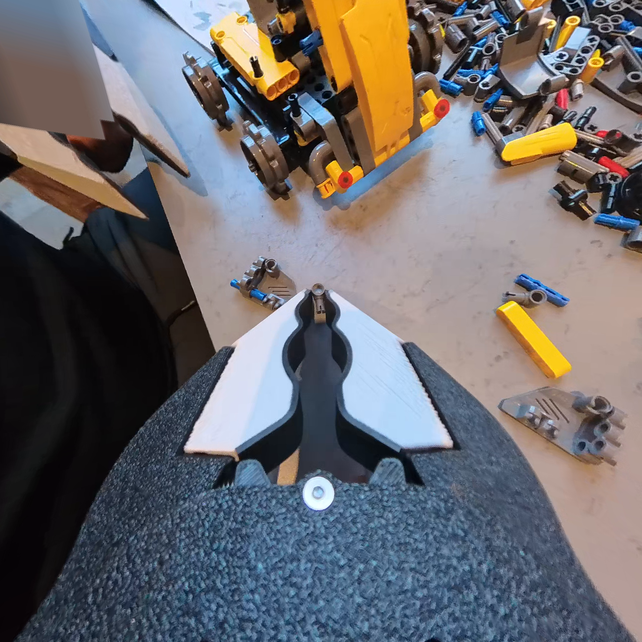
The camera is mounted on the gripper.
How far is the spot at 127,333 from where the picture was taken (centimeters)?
26.5 cm
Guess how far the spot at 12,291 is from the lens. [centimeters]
20.2 cm
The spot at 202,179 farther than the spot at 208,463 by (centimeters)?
13.5 cm
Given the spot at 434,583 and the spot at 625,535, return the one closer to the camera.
The spot at 434,583
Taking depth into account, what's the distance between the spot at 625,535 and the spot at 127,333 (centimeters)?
35.9 cm
